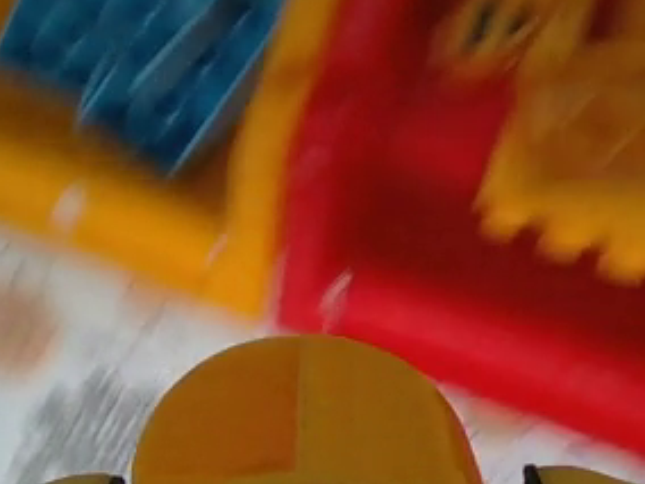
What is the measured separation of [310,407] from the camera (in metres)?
0.080

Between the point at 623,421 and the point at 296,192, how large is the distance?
0.301 feet

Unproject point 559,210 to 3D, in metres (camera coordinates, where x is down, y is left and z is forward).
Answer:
(-0.008, -0.056, 0.212)

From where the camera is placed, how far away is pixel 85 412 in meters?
0.259

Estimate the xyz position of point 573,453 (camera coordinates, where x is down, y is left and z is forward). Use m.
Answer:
(0.056, -0.067, 0.243)

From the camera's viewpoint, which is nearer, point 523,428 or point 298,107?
point 298,107

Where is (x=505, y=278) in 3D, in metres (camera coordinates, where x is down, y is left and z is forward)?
(0.009, -0.049, 0.241)

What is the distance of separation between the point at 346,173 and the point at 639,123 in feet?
0.209

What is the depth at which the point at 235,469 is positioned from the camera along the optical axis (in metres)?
0.073

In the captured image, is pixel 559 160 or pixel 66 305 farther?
pixel 66 305

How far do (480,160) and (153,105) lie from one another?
90 mm

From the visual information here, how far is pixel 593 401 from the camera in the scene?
0.203m

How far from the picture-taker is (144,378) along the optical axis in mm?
258

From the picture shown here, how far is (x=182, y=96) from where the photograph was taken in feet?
0.764

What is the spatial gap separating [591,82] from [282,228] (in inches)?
2.89

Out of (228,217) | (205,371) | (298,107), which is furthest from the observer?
(228,217)

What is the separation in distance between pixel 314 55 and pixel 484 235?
0.088m

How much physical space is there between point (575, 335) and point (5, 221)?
0.147 metres

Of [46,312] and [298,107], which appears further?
[46,312]

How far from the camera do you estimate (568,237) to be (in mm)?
216

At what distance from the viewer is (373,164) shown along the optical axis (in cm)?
22.3

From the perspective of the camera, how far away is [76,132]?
0.237 meters

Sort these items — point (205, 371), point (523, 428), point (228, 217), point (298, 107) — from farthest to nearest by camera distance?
point (523, 428), point (228, 217), point (298, 107), point (205, 371)
